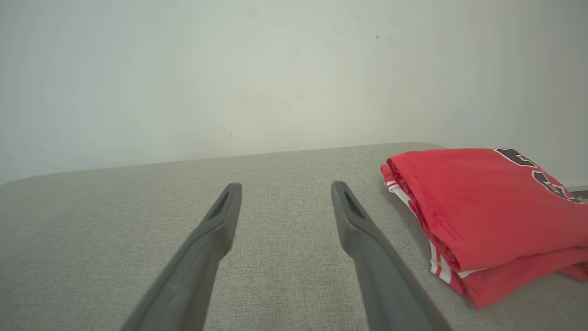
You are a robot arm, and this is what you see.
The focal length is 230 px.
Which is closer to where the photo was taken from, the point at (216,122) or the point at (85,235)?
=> the point at (85,235)
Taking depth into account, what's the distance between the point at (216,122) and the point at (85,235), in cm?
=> 39.2 cm
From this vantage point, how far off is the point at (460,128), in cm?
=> 59.4 cm
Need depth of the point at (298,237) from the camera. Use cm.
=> 24.5 cm
